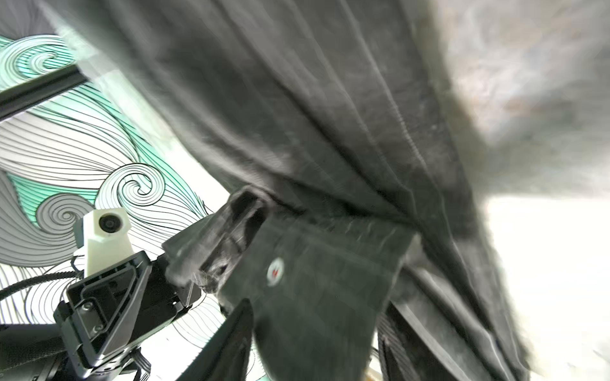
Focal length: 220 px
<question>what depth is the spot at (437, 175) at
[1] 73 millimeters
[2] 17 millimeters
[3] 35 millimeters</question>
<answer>1</answer>
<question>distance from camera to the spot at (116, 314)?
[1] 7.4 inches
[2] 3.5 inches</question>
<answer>1</answer>
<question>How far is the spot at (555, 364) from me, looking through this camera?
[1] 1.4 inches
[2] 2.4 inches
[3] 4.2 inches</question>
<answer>3</answer>
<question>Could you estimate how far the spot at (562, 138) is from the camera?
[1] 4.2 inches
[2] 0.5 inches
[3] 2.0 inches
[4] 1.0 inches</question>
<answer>3</answer>
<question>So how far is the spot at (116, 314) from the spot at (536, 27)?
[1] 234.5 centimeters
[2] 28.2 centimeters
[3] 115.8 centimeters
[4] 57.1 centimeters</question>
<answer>2</answer>
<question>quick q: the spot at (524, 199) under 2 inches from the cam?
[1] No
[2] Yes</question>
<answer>1</answer>
